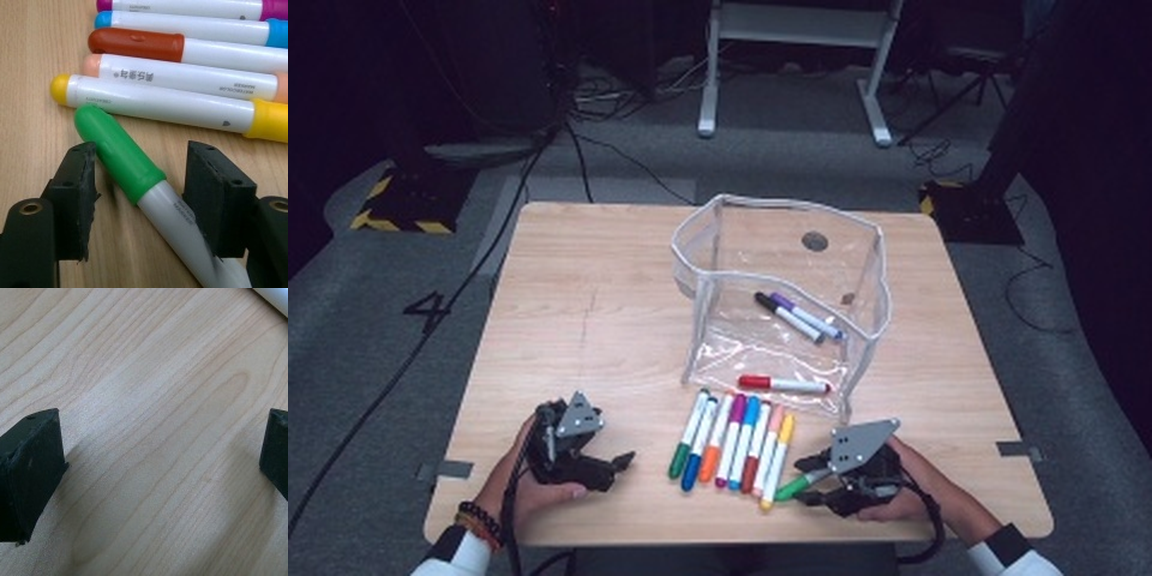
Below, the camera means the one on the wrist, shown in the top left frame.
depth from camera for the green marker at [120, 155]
Roughly 10.2 centimetres from the viewpoint.
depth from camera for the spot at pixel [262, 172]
Roughly 11.8 centimetres from the viewpoint.
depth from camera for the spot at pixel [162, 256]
Roughly 10.0 centimetres from the viewpoint.
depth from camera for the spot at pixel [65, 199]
Roughly 6.5 centimetres from the viewpoint.
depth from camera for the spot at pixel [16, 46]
Roughly 14.0 centimetres from the viewpoint.
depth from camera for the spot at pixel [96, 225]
Roughly 10.3 centimetres from the viewpoint.
